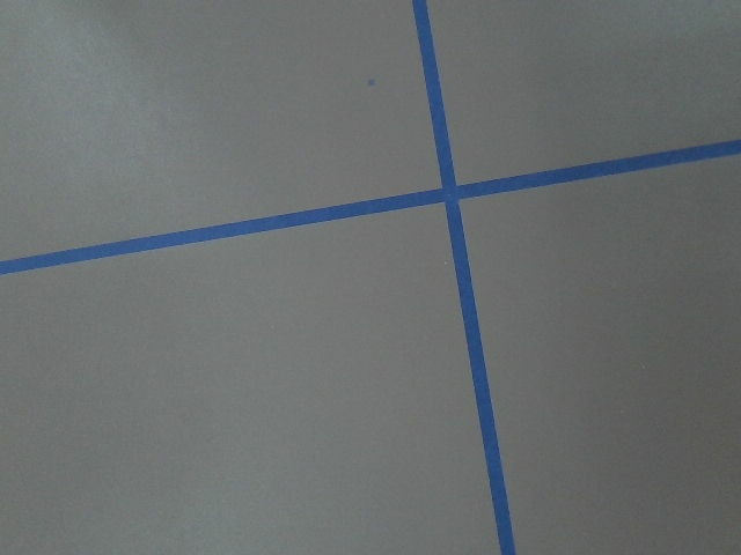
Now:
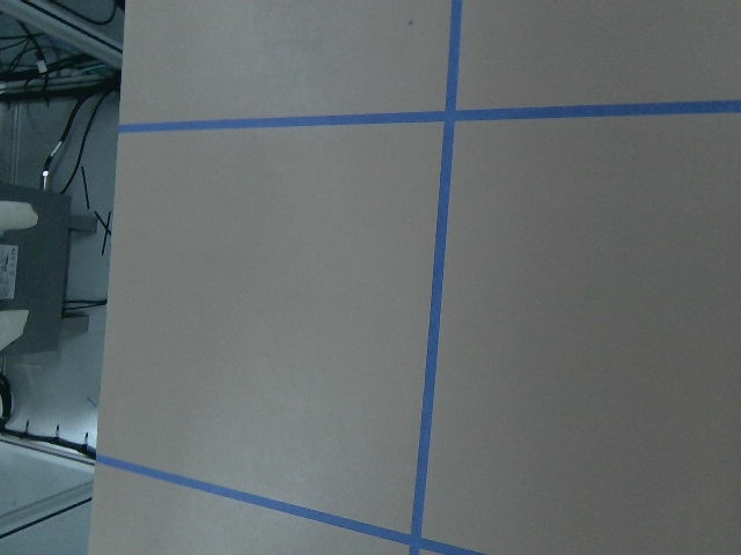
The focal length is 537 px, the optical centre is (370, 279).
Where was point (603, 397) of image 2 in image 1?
[725, 509]
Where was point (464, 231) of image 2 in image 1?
[504, 337]
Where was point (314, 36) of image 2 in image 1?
[237, 112]
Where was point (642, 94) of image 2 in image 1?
[677, 139]
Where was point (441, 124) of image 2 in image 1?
[442, 205]
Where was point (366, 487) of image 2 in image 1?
out of view
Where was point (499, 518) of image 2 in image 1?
out of view
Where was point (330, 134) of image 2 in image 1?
[288, 239]
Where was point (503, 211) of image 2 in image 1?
[547, 302]
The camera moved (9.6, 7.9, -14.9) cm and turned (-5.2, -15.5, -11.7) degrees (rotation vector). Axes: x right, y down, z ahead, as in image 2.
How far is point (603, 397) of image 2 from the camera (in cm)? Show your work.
Match in image 1: (725, 509)
Lens distortion: small
Corrected for the turn = (725, 509) rotated by (5.2, 15.5, 11.7) degrees = (892, 596)
Parallax in x = 892 - 603 = 289 px
Pixels from centre = 892 - 370 = 522 px
Depth = (focal length * move right - pixels from centre * move ahead) / parallax = (537 * 9.6 - 522 * (-14.9)) / 289 = (5155.2 - (-7777.8)) / 289 = 12933 / 289 = 44.8 cm
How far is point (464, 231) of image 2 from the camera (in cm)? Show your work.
Match in image 1: (504, 337)
Lens distortion: small
Corrected for the turn = (504, 337) rotated by (5.2, 15.5, 11.7) degrees = (659, 336)
Parallax in x = 659 - 464 = 195 px
Pixels from centre = 659 - 370 = 289 px
Depth = (focal length * move right - pixels from centre * move ahead) / parallax = (537 * 9.6 - 289 * (-14.9)) / 195 = (5155.2 - (-4306.1)) / 195 = 9461.3 / 195 = 48.5 cm
